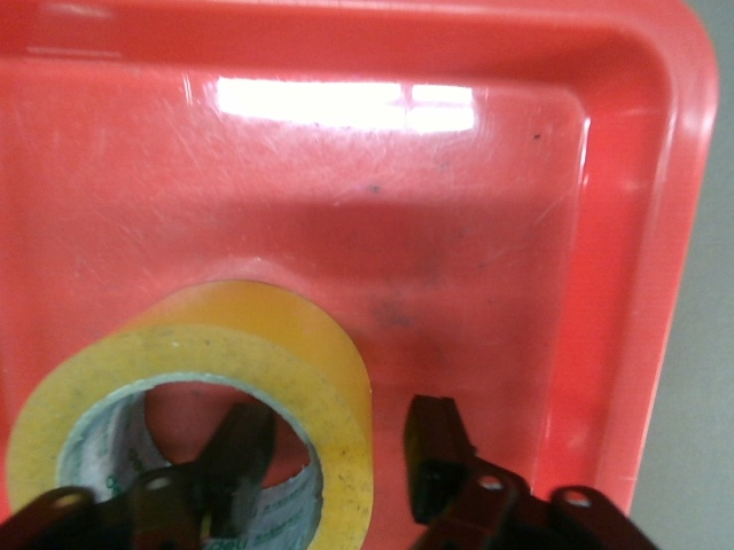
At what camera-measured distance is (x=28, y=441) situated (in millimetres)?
130

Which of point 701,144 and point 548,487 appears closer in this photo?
point 701,144

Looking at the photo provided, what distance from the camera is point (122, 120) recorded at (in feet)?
0.498

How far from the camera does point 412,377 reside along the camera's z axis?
0.176 metres

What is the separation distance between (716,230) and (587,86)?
0.249ft

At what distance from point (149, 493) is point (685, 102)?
17.1 centimetres

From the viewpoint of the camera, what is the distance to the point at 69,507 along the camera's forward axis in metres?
0.095

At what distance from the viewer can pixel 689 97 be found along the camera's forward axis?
0.125 m

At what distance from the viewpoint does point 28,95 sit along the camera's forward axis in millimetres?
149

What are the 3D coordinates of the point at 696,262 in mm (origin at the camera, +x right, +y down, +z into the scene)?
(124, -5, 166)

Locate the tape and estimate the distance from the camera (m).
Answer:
(287, 337), 0.133 m

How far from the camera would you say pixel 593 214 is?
155mm

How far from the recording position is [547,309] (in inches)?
6.67

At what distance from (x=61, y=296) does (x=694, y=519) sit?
0.918 feet

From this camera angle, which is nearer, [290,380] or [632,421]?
[290,380]

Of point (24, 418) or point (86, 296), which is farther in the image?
point (86, 296)

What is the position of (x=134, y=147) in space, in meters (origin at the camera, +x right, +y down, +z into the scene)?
(-0.082, -0.045, 0.154)

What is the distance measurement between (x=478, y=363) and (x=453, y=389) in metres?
0.014
